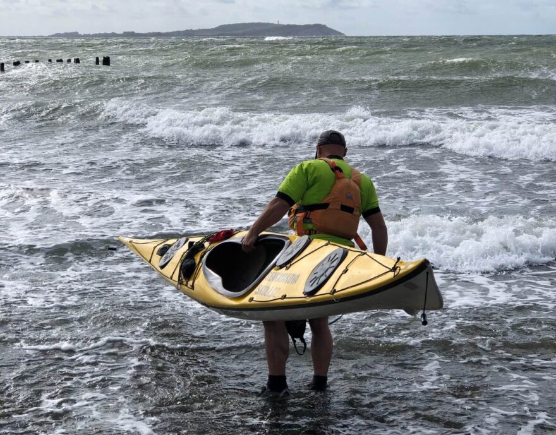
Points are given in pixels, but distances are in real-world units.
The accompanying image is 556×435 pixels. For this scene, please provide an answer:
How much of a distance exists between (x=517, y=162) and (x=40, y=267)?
848 cm

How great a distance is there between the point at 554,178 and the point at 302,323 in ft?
25.2

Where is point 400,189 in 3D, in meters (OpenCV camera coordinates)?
(1.79, -0.41, 10.19)

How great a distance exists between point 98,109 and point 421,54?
1480 centimetres

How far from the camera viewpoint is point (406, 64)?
25.3m

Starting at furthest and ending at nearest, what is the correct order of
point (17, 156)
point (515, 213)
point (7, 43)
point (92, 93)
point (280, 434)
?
point (7, 43)
point (92, 93)
point (17, 156)
point (515, 213)
point (280, 434)

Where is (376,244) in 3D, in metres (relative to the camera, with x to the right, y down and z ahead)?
(0.65, 0.17, 4.55)

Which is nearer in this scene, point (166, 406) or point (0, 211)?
point (166, 406)

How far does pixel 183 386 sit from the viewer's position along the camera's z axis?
4.53 metres

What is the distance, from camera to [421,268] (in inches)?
141

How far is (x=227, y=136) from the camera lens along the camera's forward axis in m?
14.9

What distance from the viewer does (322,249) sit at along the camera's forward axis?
4270mm

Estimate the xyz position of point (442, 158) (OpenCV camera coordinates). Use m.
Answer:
(2.97, -1.07, 12.56)

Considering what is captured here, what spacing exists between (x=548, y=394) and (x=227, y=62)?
24.6 m

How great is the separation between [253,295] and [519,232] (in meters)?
4.21

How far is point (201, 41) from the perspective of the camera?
51.2 meters

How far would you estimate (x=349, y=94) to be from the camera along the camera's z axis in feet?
65.3

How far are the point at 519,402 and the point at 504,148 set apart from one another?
30.6 ft

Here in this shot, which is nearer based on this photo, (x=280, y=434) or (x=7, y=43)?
(x=280, y=434)

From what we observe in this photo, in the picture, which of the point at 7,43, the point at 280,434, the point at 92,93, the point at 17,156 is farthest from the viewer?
the point at 7,43

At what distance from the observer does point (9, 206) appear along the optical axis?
940 cm

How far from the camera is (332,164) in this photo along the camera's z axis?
4285 millimetres

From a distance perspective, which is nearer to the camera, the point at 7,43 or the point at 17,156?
the point at 17,156
